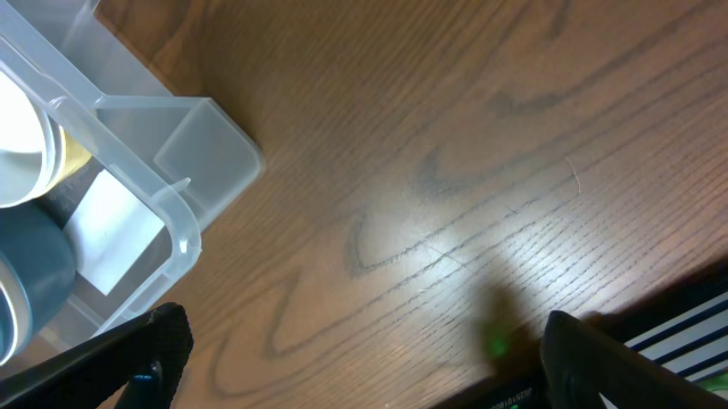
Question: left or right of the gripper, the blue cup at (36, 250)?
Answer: left

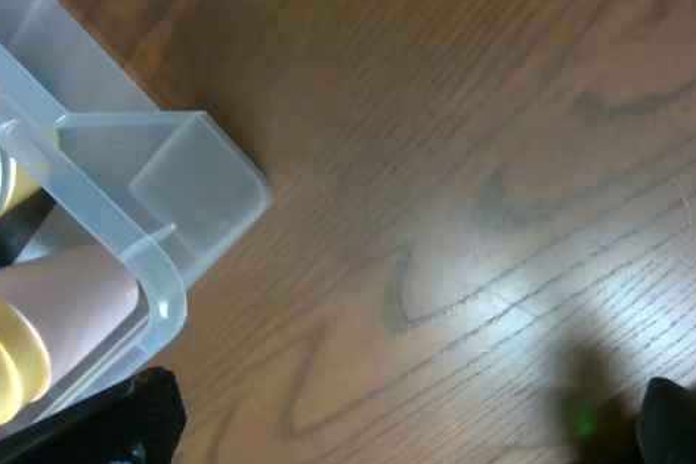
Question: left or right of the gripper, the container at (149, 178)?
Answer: left

